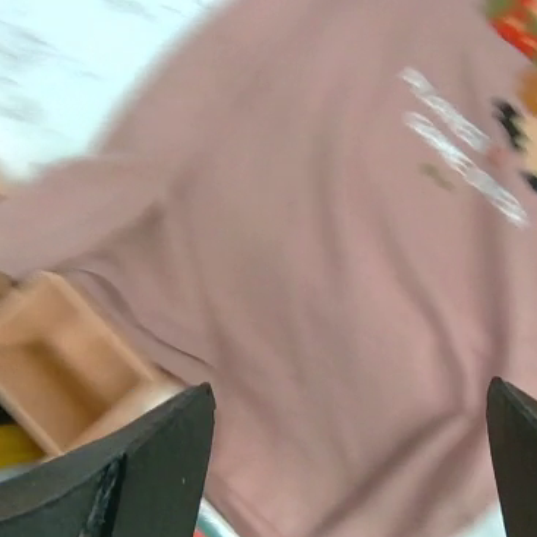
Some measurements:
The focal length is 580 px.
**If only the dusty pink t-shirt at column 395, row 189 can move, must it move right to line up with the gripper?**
No.

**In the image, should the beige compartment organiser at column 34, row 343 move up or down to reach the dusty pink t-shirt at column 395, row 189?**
Up.

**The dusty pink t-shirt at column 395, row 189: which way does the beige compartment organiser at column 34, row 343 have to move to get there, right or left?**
Right.

